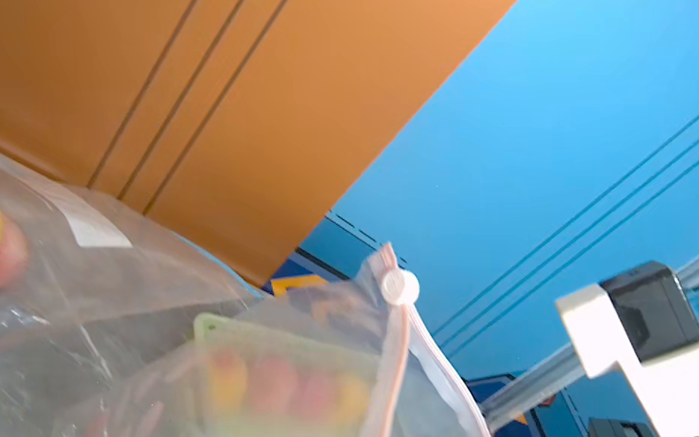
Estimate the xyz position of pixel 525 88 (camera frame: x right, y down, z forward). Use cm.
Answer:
(22.0, -14.8, 65.5)

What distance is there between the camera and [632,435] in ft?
0.774

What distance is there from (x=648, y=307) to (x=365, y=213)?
549mm

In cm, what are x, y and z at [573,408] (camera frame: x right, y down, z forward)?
(42.9, 34.4, 93.8)

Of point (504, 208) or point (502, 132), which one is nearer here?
point (502, 132)

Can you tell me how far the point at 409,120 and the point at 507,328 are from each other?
1.518 ft

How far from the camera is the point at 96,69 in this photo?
57.0 centimetres

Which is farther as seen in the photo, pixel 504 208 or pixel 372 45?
pixel 504 208

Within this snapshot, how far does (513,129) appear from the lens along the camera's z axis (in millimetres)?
687

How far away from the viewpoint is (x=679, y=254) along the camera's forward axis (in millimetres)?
860

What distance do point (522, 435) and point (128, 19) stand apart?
0.950 meters

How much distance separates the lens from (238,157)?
0.654 metres

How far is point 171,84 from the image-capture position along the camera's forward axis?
0.591m

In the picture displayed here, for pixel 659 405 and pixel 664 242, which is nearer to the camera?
pixel 659 405

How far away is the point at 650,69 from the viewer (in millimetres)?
660

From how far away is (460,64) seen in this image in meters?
0.623

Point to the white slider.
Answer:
(401, 289)

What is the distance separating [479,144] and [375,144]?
0.142 meters
